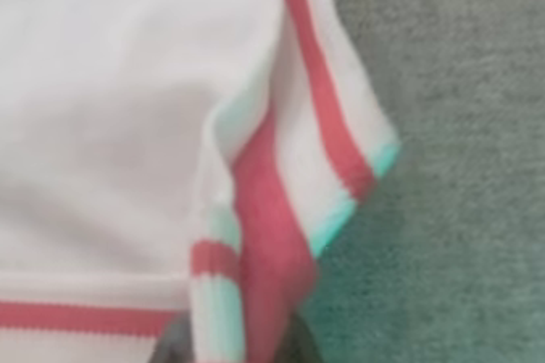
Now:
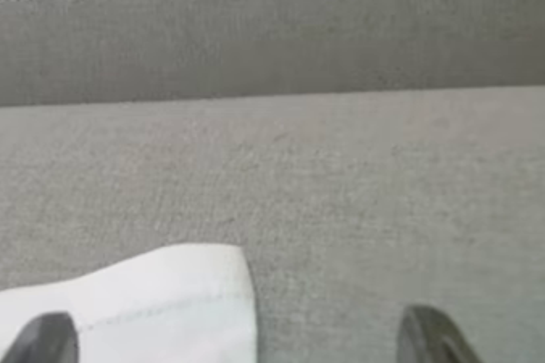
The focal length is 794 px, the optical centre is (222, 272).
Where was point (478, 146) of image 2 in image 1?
out of view
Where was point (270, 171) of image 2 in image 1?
out of view
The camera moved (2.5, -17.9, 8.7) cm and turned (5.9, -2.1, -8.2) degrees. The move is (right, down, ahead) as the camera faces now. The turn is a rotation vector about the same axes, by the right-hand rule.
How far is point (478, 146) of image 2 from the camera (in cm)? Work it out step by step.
In image 1: out of view, so can't triangulate
Estimated depth ≈ 20.6 cm
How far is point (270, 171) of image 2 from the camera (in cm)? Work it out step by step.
In image 1: out of view, so can't triangulate
Estimated depth ≈ 20.8 cm
